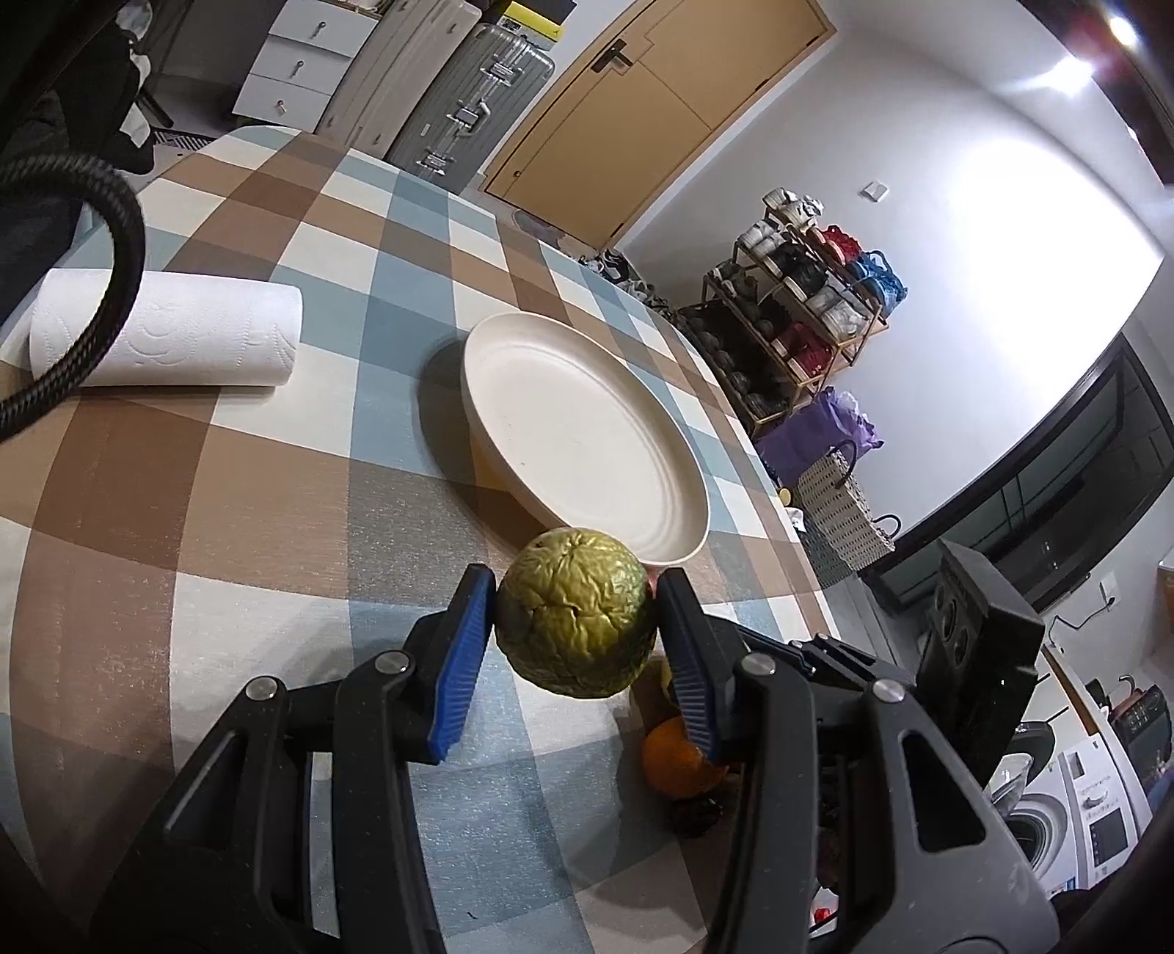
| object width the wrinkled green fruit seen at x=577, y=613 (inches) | 1.5 |
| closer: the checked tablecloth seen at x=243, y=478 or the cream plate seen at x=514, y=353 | checked tablecloth |
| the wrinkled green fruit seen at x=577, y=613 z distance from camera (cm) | 9.8 |
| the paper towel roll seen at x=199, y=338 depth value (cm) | 10.1 |
